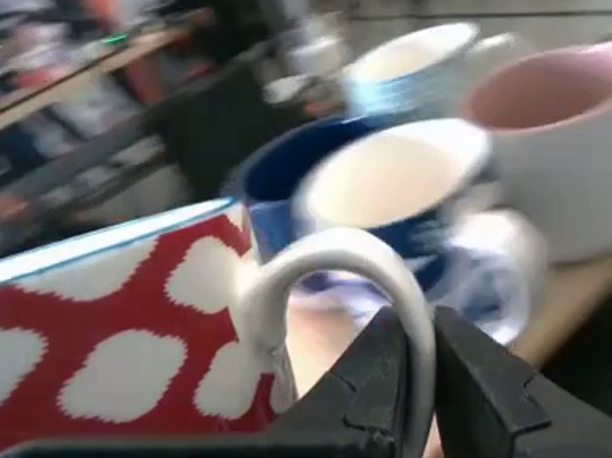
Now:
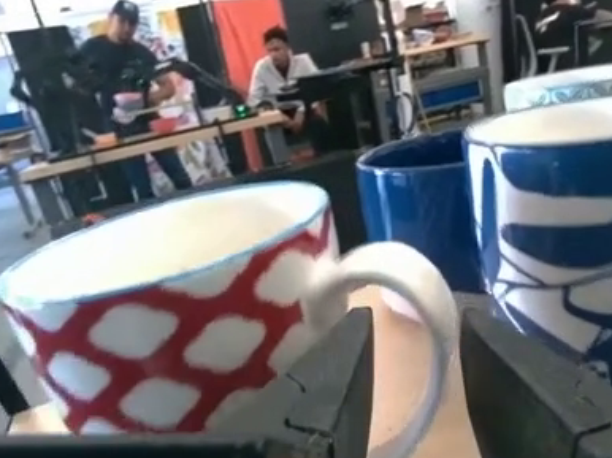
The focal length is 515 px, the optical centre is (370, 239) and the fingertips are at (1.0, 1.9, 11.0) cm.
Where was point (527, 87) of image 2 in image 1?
[368, 77]
